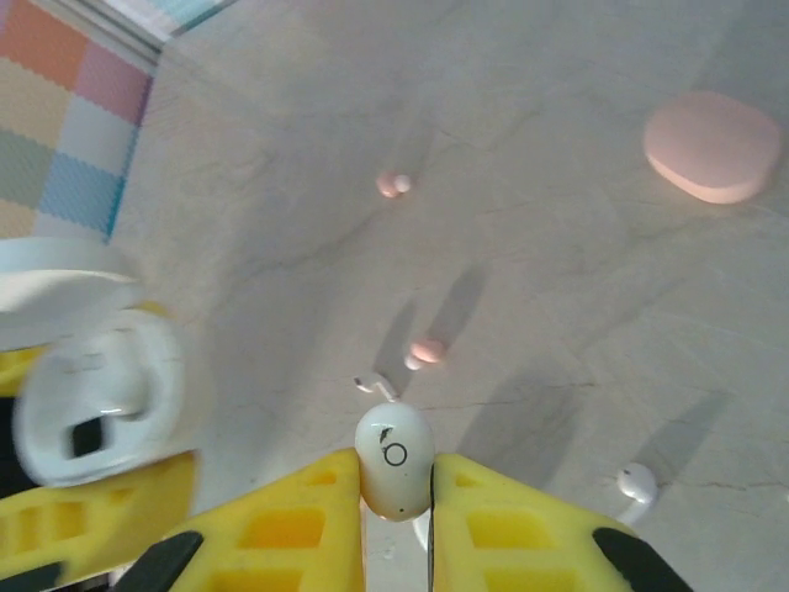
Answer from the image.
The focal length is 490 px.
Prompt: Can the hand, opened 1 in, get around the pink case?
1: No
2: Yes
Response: 1: No

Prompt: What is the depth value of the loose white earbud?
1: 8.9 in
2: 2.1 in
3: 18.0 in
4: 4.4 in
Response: 1: 8.9 in

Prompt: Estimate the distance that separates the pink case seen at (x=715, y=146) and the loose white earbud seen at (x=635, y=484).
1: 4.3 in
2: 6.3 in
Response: 2: 6.3 in

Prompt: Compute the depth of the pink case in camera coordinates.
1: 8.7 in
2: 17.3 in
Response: 1: 8.7 in

